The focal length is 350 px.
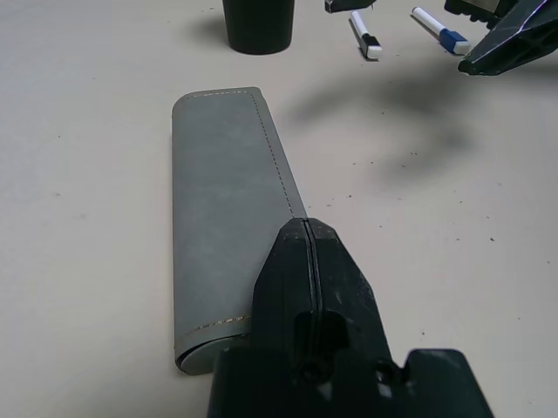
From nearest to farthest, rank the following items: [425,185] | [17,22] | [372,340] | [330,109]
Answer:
1. [372,340]
2. [425,185]
3. [330,109]
4. [17,22]

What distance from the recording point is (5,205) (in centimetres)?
17.9

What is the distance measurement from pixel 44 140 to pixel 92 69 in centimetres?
10.5

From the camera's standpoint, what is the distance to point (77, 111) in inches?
9.56

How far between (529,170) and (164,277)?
0.206m

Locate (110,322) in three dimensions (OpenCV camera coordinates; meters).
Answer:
(-0.066, 0.044, 0.133)

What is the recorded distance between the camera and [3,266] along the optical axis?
0.152m

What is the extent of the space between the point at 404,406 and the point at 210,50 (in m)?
0.330

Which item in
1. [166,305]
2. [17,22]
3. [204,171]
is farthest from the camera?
[17,22]

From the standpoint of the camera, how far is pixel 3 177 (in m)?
0.194

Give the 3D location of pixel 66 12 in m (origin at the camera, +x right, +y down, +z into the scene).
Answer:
(-0.245, -0.227, 0.393)

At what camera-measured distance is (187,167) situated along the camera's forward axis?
0.160 meters

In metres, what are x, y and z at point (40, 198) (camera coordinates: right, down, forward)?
(-0.128, -0.005, 0.182)

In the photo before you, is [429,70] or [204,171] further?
[429,70]

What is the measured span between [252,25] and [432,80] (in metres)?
0.156

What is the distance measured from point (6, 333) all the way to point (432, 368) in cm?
15.2

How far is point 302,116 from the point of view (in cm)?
23.7

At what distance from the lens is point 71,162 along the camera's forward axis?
0.667 ft

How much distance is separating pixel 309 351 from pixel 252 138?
118mm

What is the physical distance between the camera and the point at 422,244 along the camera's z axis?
0.159 m

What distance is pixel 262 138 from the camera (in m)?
0.175

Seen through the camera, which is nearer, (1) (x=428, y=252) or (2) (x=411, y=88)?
(1) (x=428, y=252)

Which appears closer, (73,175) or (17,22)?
(73,175)
